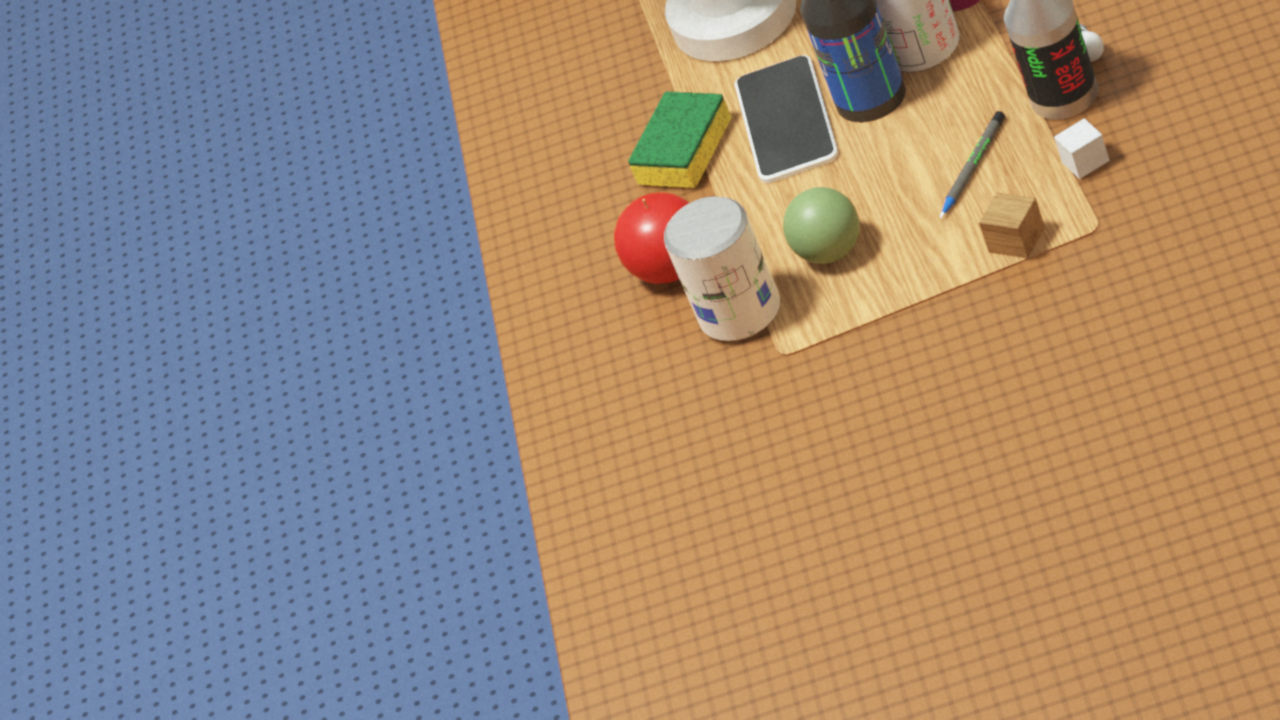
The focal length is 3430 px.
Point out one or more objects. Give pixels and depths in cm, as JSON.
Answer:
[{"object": "pen", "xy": [973, 161], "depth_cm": 300.8}, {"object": "ball", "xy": [821, 225], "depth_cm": 294.3}]

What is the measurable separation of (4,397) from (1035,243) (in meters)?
2.069

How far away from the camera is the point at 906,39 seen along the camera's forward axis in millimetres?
3097

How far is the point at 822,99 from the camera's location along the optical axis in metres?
3.137

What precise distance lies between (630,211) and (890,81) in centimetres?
27.3

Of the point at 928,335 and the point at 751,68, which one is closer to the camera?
the point at 928,335

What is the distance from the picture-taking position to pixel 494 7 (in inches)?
133.90

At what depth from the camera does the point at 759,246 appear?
293.0 centimetres

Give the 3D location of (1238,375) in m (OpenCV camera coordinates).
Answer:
(0.481, 0.012, 2.753)

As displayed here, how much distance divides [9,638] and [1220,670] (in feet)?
6.939

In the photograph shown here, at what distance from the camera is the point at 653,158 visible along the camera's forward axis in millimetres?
3112

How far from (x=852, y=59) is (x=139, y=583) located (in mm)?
1568

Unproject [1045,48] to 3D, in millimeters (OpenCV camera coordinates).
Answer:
(351, -270, 2967)

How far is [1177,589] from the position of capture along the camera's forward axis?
2.621 m

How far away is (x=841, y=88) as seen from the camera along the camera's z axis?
3080 millimetres

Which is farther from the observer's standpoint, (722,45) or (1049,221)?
(722,45)

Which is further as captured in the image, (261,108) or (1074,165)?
(261,108)

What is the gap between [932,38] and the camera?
3.101m
